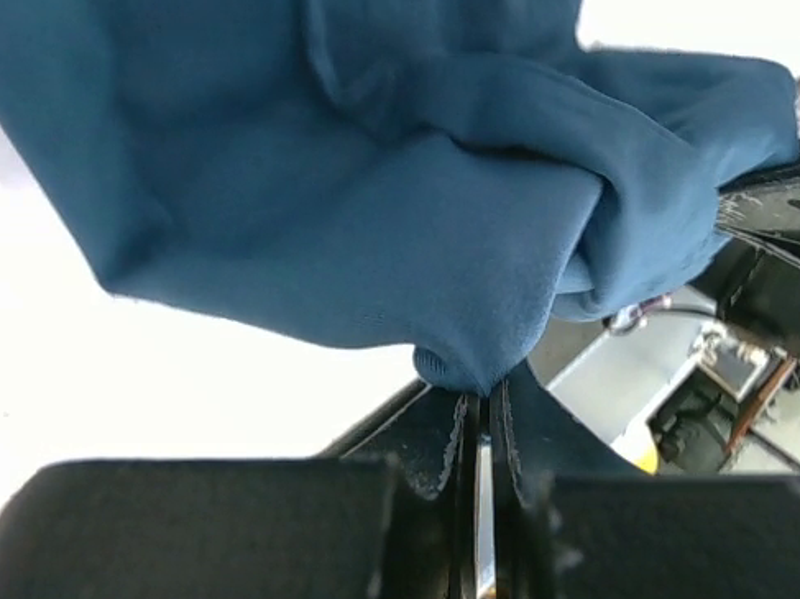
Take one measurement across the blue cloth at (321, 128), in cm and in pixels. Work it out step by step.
Real size: about 21.1 cm
Opposite edges: (5, 128), (795, 128)
Apparent size = 795 - 5 = 790 px
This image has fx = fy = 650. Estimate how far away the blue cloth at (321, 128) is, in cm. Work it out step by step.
Distance = focal length * real size / apparent size = 650 * 21.1 / 790 = 17.4 cm
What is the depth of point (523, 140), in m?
0.167
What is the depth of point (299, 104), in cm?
18.7
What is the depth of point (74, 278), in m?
0.176
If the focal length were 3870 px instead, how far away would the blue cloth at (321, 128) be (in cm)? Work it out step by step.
Distance = focal length * real size / apparent size = 3870 * 21.1 / 790 = 103.4 cm
